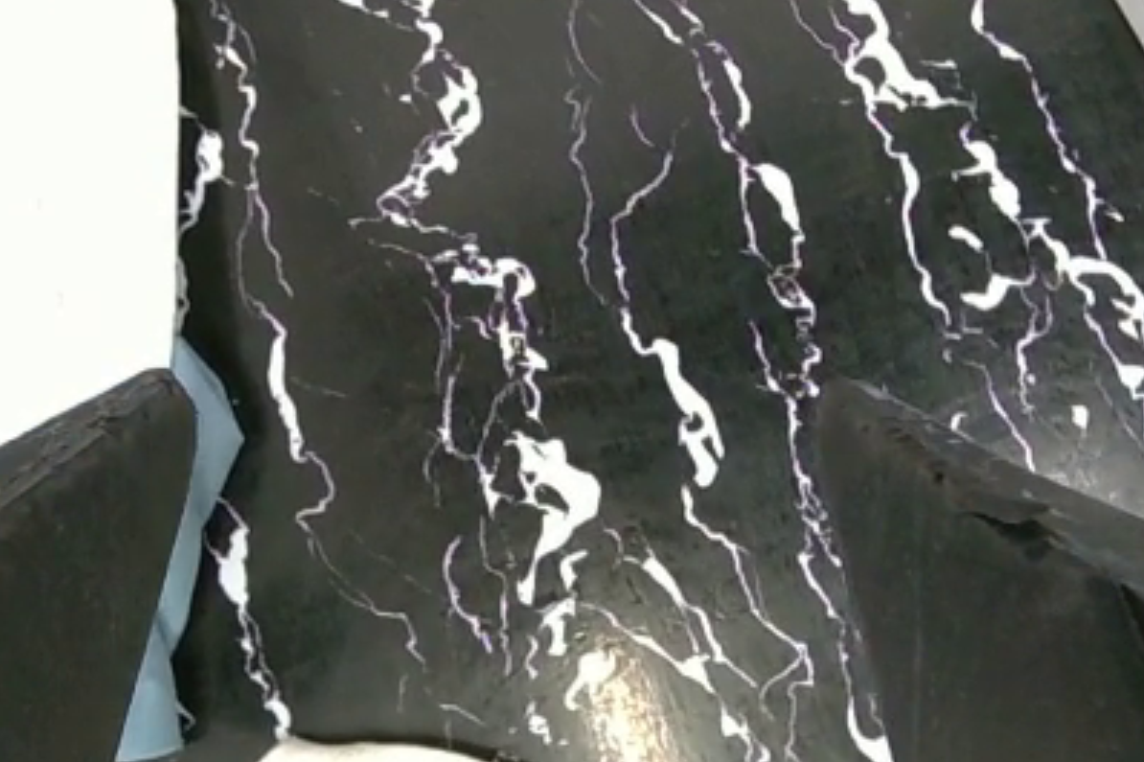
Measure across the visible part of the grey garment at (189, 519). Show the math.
Real span ≈ 13.6 cm
Opposite edges: (157, 753), (210, 372)
Apparent span = √((210 − 157)² + (753 − 372)²) = 385 px
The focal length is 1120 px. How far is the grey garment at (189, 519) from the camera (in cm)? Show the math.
Depth = focal length × real span ÷ apparent span = 1120 × 13.6 ÷ 385 = 39.6 cm
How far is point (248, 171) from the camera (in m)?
0.449
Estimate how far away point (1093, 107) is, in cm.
38.0
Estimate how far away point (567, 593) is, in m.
0.386
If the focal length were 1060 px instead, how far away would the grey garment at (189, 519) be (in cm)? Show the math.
Depth = focal length × real span ÷ apparent span = 1060 × 13.6 ÷ 385 = 37.4 cm
